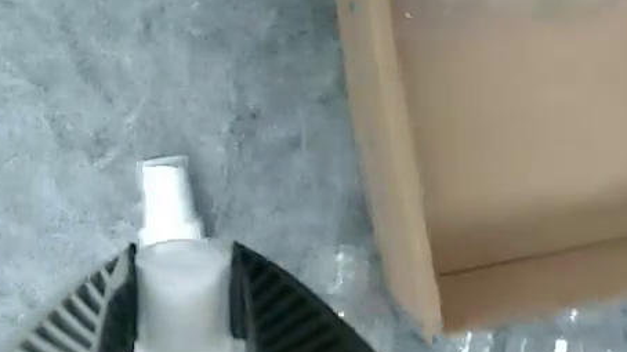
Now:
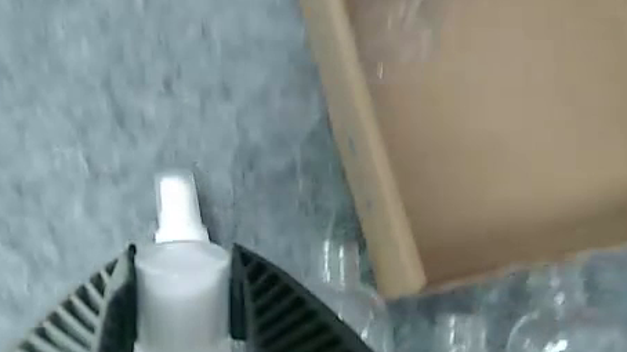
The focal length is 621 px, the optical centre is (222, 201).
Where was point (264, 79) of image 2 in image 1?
[268, 23]
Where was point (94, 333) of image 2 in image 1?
on the gripper
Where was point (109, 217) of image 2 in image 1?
[85, 193]
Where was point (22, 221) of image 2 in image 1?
out of view
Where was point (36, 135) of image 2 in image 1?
out of view
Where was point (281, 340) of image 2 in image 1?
on the gripper
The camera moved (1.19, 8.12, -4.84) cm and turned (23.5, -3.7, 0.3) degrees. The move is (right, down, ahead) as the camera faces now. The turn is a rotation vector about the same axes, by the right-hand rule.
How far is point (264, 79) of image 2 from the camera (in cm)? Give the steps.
Match in image 1: (268, 23)
Lens distortion: small
With the camera's turn undone = (268, 23) rotated by (-23.5, 3.7, -0.3) degrees = (307, 282)
Parallax in y = 282 - 79 = 203 px
Pixels from centre = 282 - 201 = 81 px
Depth = (focal length × move down - pixels from centre × move ahead) / parallax = (621 × 8.12 - 81 × (-4.84)) / 203 = (5042.52 - (-392.04)) / 203 = 5434.56 / 203 = 26.8 cm
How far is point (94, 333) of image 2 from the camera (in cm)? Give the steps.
Match in image 1: it moves with the camera, so can't triangulate
Depth ≈ 10.8 cm
